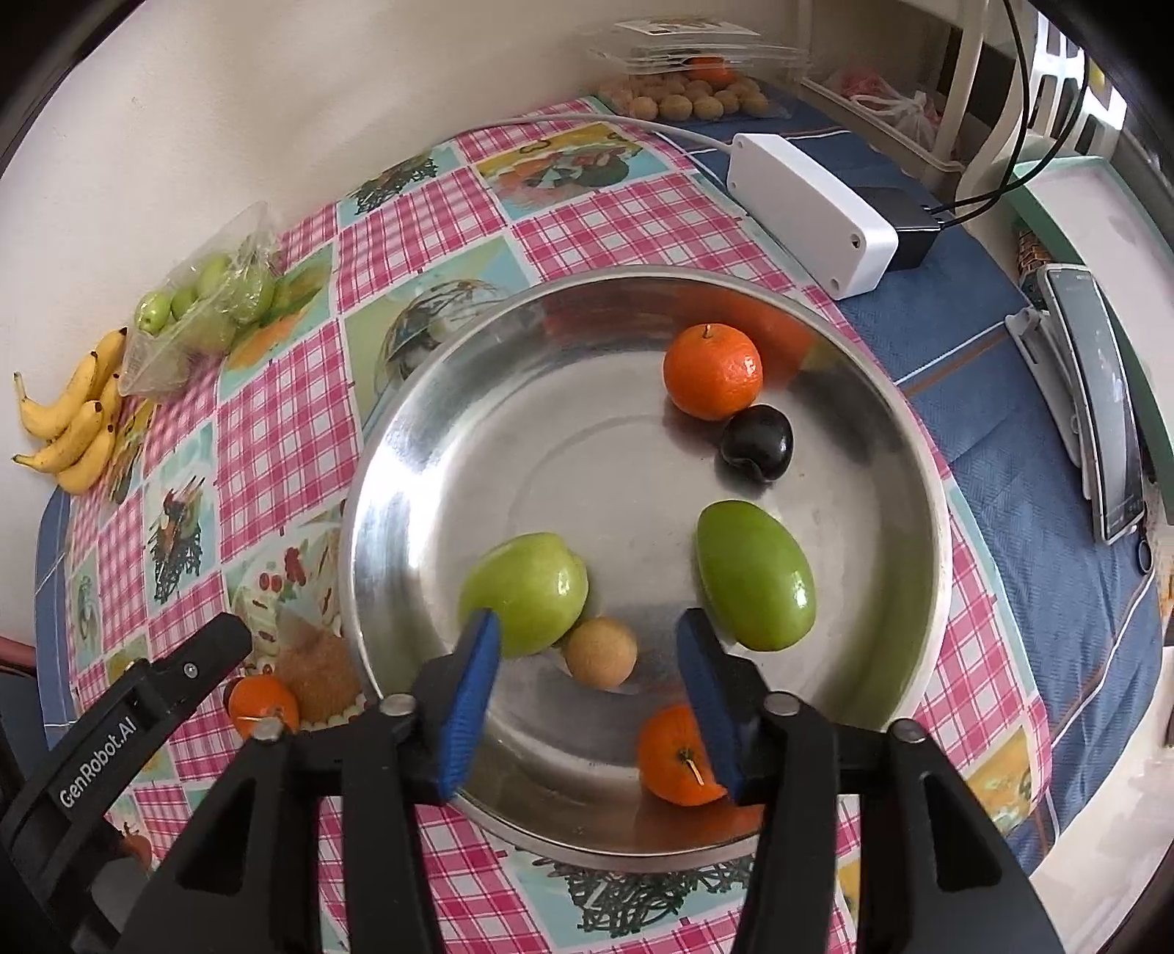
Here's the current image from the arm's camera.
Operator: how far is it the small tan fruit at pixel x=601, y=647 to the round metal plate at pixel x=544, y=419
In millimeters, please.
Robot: 104 millimeters
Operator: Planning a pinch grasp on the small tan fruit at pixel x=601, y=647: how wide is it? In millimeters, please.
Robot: 26 millimeters
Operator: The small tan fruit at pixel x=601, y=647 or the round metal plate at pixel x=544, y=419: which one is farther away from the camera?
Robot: the round metal plate
